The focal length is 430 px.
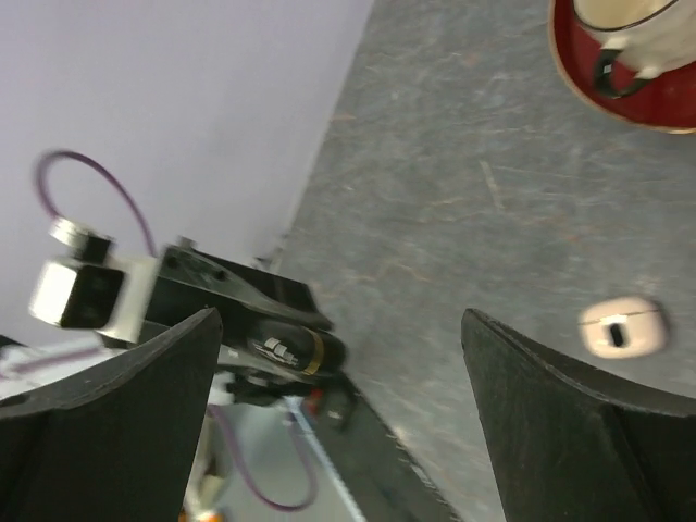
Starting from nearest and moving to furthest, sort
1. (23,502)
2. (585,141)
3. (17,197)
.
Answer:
(23,502) → (585,141) → (17,197)

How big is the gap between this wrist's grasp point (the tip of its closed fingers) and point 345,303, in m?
0.479

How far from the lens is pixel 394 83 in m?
0.610

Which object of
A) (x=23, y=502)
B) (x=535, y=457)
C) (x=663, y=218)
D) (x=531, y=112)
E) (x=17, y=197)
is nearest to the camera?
(x=23, y=502)

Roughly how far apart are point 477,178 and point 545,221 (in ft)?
0.321

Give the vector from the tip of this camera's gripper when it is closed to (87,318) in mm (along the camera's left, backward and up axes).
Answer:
(159, -113, -14)

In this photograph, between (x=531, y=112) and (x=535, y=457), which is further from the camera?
(x=531, y=112)

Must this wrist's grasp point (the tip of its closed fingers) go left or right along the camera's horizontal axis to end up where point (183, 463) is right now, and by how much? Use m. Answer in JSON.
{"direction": "left", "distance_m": 0.042}

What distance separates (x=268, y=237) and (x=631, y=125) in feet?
2.133

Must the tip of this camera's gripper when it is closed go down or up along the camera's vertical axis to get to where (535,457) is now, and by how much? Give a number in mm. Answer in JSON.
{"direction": "down", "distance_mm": 23}

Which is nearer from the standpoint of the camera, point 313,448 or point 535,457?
point 535,457

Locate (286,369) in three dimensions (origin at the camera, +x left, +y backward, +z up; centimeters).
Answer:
(3.0, -21.5, -5.5)

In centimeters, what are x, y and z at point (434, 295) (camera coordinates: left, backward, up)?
(-10.3, -49.7, -3.9)

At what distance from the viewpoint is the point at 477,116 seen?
48.3cm

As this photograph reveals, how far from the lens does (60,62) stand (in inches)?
22.69

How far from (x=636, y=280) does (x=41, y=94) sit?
0.741 m

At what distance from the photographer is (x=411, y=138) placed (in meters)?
0.564

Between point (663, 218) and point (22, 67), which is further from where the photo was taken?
point (22, 67)

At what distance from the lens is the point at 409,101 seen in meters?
0.579

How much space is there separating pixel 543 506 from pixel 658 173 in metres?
0.344

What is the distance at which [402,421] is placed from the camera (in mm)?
506

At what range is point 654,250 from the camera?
12.99 inches

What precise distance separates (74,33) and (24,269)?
0.365m

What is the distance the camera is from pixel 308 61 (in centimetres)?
74.2

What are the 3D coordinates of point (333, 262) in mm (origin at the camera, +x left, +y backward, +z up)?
(20, -663, -1)

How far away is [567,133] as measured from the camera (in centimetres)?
39.8

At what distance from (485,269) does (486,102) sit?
0.622 feet
